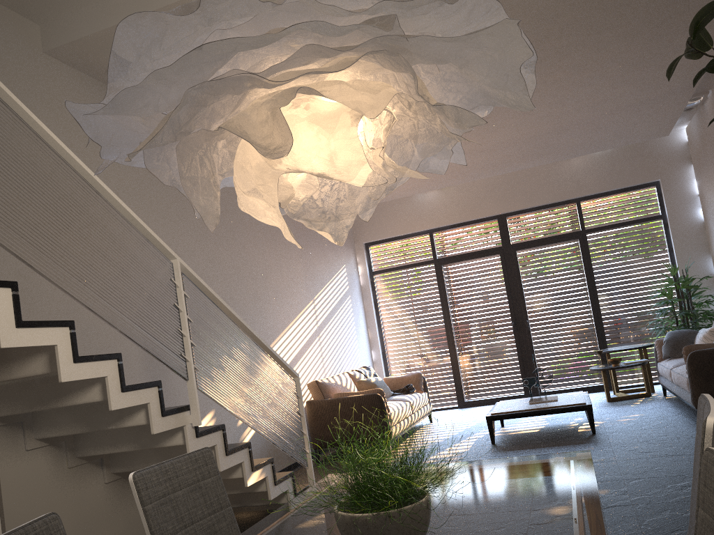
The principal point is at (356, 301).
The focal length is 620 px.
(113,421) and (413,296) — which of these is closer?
(113,421)

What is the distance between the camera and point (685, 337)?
7303mm

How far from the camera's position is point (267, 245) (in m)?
7.12

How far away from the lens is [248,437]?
5.97 metres

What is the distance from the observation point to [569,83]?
6.04 meters

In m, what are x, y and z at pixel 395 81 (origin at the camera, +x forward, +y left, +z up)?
(1.51, -0.09, 0.54)

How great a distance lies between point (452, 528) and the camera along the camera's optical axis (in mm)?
1539

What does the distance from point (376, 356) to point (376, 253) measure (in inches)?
67.5

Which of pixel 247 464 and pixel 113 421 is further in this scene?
pixel 247 464

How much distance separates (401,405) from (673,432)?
2.95 meters

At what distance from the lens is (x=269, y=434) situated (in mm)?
4395

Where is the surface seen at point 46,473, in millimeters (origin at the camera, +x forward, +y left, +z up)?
(3688, 1855, -1028)

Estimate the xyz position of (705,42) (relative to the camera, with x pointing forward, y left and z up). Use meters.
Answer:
(3.82, -2.16, 1.60)

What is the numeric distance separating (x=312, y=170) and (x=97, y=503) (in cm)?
344

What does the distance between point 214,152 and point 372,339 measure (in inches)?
343

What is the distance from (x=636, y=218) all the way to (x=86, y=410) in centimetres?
818

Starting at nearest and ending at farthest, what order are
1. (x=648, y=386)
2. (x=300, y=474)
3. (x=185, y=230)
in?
(x=185, y=230)
(x=300, y=474)
(x=648, y=386)

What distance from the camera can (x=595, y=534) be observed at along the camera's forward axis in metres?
1.34

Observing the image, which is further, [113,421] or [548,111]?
[548,111]

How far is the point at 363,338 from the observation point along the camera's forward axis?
9.89m

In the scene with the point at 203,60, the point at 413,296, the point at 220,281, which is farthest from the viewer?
the point at 413,296

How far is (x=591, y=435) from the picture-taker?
601 centimetres

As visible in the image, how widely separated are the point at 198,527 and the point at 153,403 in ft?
4.47
